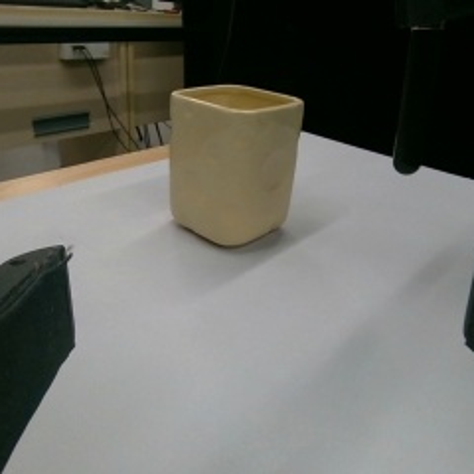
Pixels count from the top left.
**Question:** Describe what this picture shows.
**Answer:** A pale yellow, rounded-square cup stands on a light grey surface with dark gripper parts at the edges of the view and cables and furniture in the background.

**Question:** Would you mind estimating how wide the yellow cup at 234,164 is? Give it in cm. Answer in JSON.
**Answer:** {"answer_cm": 10}

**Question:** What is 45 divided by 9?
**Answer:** 45 divided by 9 is 5.

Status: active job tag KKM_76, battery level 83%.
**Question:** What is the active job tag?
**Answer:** The active job tag is KKM_76.

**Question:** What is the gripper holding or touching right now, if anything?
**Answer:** nothing

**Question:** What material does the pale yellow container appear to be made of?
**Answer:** glazed ceramic

